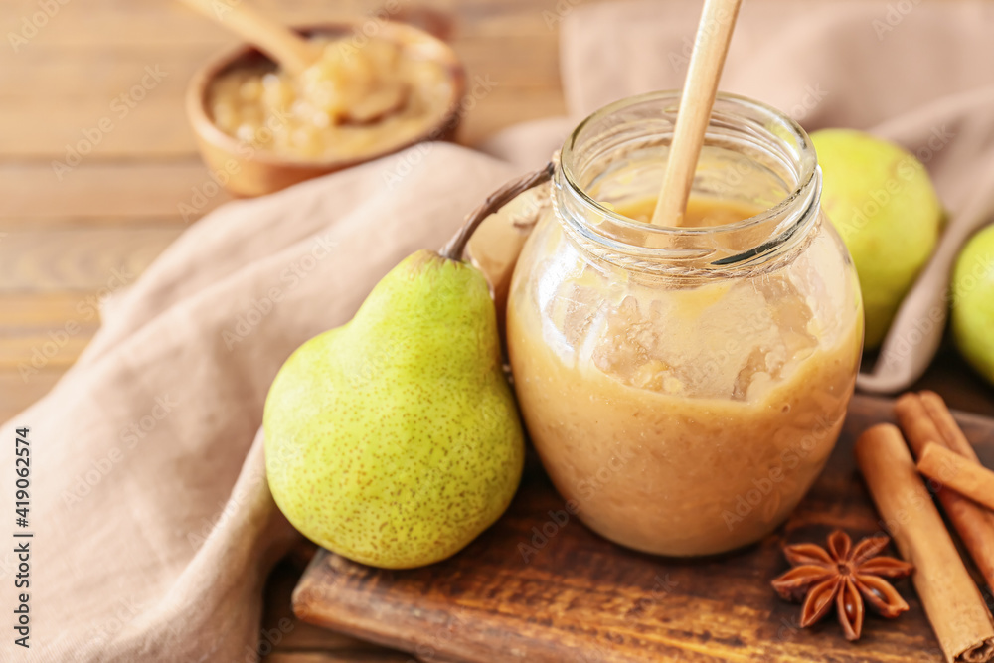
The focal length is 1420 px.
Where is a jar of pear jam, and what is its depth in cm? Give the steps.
Position in the image: (686, 327)
Opposite edges: (678, 96), (682, 554)
Size in the image = √((682 - 678)² + (554 - 96)²) = 458 px
Real size ≈ 11.3 cm
Distance = focal length × real size / size in the image = 1420 × 11.3 / 458 = 35.0 cm
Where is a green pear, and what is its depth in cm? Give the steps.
Position in the image: (398, 420)
Opposite edges: (350, 558), (451, 259)
Size in the image = √((451 - 350)² + (558 - 259)²) = 316 px
Real size ≈ 8.1 cm
Distance = focal length × real size / size in the image = 1420 × 8.1 / 316 = 36.4 cm
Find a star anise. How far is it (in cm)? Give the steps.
Position in the image: (843, 580)
Opposite edges: (773, 580), (909, 575)
Size in the image = √((909 - 773)² + (580 - 575)²) = 136 px
Real size ≈ 3.5 cm
Distance = focal length × real size / size in the image = 1420 × 3.5 / 136 = 36.5 cm
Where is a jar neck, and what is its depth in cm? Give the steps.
Position in the image: (722, 175)
Opposite edges: (553, 181), (819, 193)
Size in the image = √((819 - 553)² + (193 - 181)²) = 266 px
Real size ≈ 6.8 cm
Distance = focal length × real size / size in the image = 1420 × 6.8 / 266 = 36.3 cm
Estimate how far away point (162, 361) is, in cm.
42.9
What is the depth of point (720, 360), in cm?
33.7
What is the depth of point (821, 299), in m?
0.35
